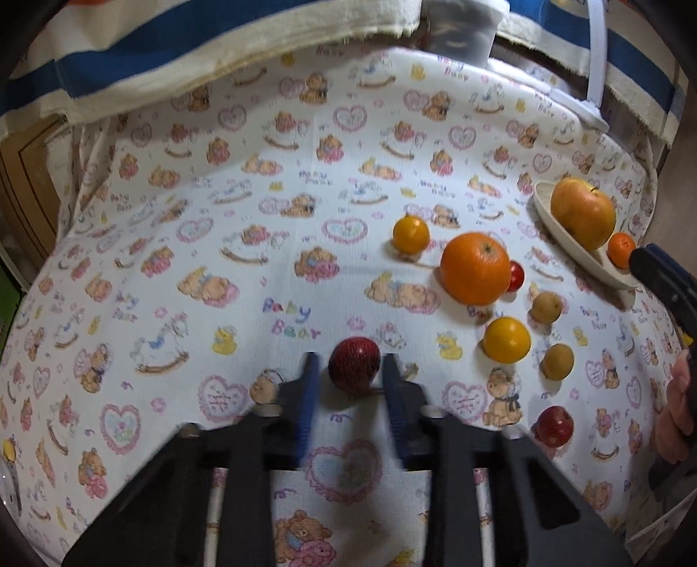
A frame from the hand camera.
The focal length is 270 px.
Find the depth of pixel (336,182). Tell me briefly.
Close to 25.5 cm.
Looking at this photo, what's the depth of the small dark red fruit at (353,364)? Tell me briefly.
Somewhere near 11.4 cm.
In this picture, how far from the camera is the cherry tomato at (517,275)? Tell me briefly.
17.0 cm or so.
ok so pixel (530,172) and pixel (166,336), which one is further away from the camera in this shot
Answer in a sentence.
My answer is pixel (530,172).
Depth to pixel (433,257), please. Tell me briefly.
About 19.6 cm from the camera.
quick q: pixel (249,104) under 9 cm from the cam? (Y/N)
N
Can you measure the small dark red fruit at (353,364) to pixel (166,336)? Answer in a sentence.
My estimate is 11.9 cm.
Looking at this photo, what's the depth of pixel (402,416)? Tell me briefly.
About 7.8 cm.
